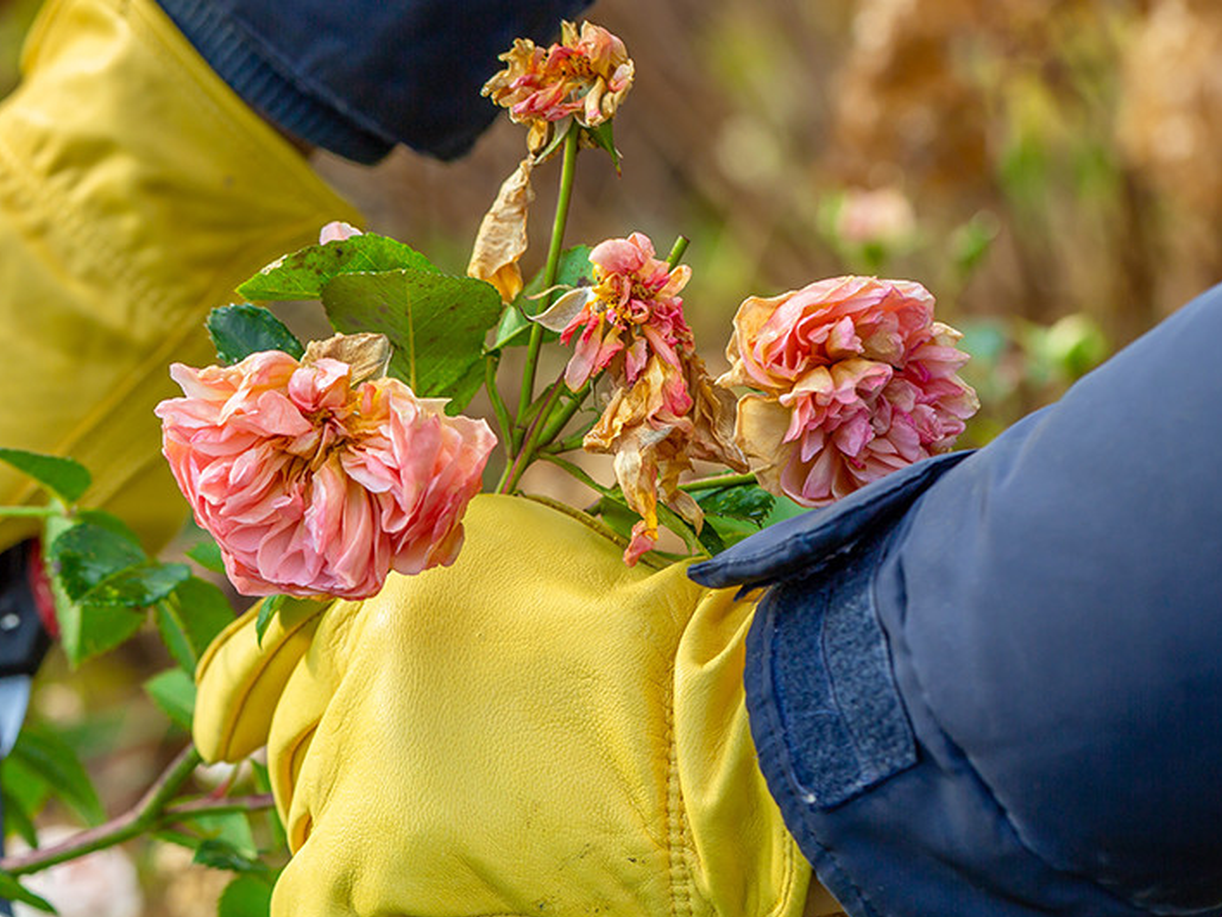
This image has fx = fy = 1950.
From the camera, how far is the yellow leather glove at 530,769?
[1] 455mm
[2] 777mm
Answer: [1]
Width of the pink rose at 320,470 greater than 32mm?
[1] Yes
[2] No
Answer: [1]
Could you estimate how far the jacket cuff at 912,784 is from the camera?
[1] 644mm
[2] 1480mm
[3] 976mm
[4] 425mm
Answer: [4]
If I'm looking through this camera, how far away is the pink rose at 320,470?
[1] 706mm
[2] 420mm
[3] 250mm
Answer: [2]
